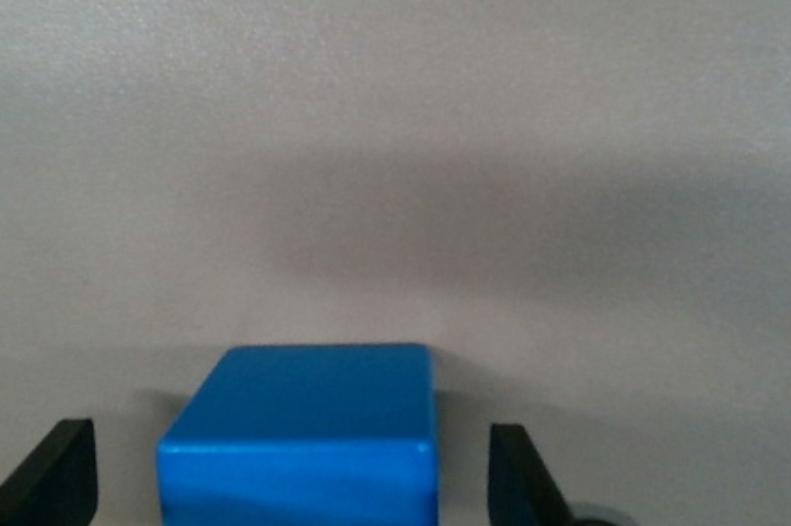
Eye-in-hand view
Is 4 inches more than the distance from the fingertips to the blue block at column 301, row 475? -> yes
